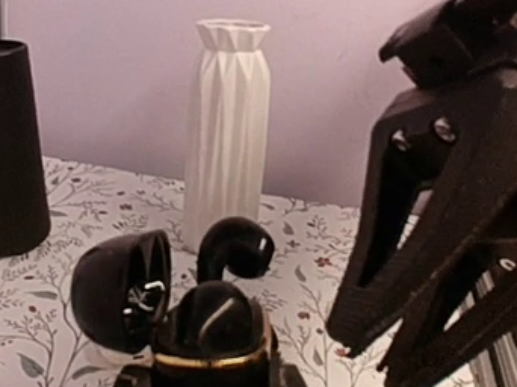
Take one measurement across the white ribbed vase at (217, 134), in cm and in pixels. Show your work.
Physical span ≈ 7.8 cm
Edges: (187, 133), (266, 138)
Span in the image = √((266 - 187)² + (138 - 133)²) = 79 px
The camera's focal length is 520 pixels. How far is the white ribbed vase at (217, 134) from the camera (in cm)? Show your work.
Distance from the camera = focal length · physical span / span in the image = 520 · 7.8 / 79 = 51.3 cm
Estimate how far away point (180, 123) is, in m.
0.75
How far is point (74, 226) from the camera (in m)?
0.58
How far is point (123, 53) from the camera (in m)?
0.75
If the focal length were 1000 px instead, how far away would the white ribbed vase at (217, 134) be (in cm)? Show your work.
Distance from the camera = focal length · physical span / span in the image = 1000 · 7.8 / 79 = 98.7 cm
